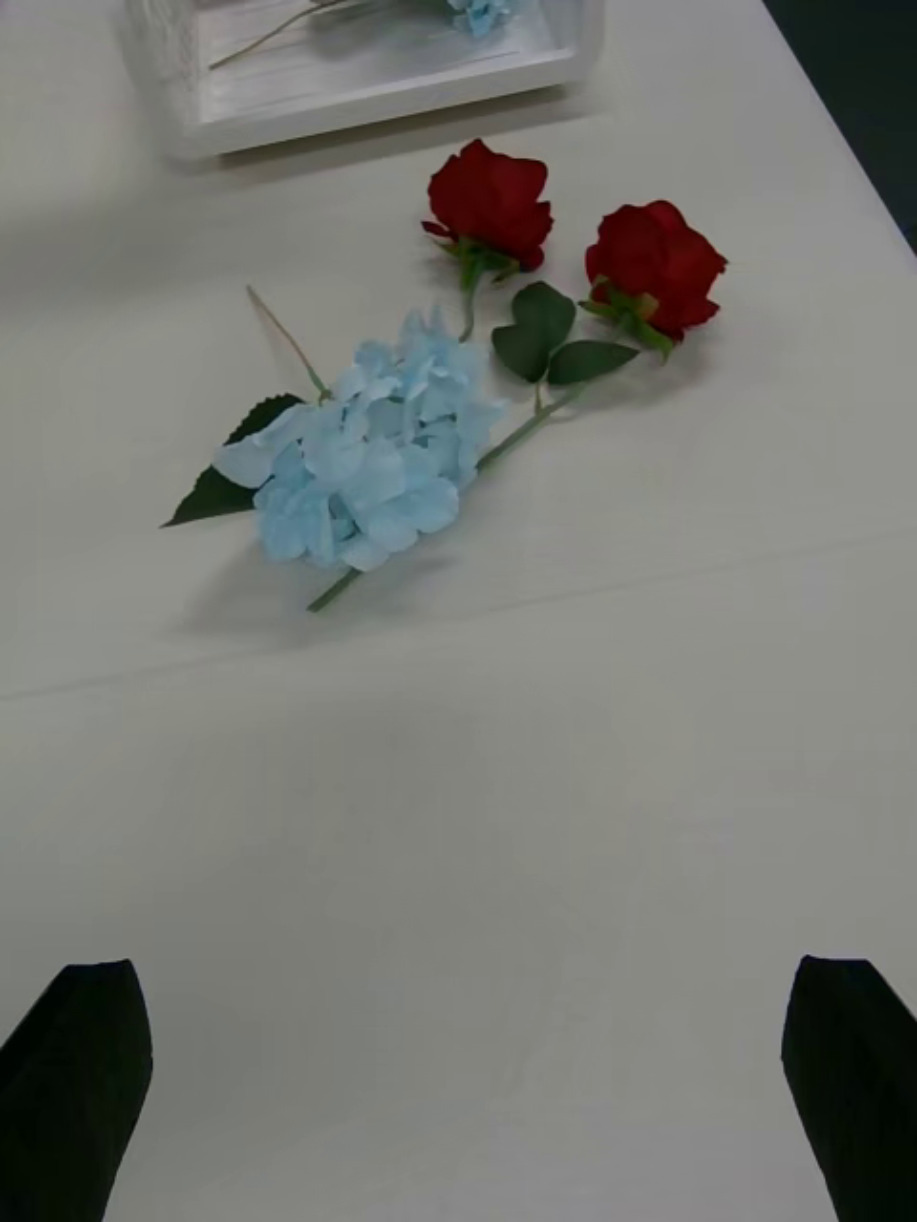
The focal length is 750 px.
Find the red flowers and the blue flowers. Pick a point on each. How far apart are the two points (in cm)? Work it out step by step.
Red flowers: at (493, 203), depth ≈ 50.2 cm
Blue flowers: at (363, 459), depth ≈ 39.4 cm
Difference in the image plane ≈ 20.9 cm
Depth difference = 50.2 - 39.4 = 10.8 cm
Straight-line distance = sqrt(difference in the image plane^2 + depth difference^2) = sqrt(20.9^2 + 10.8^2) = 23.5 cm
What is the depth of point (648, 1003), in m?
0.342
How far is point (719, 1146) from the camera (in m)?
0.316
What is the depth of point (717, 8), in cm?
65.4
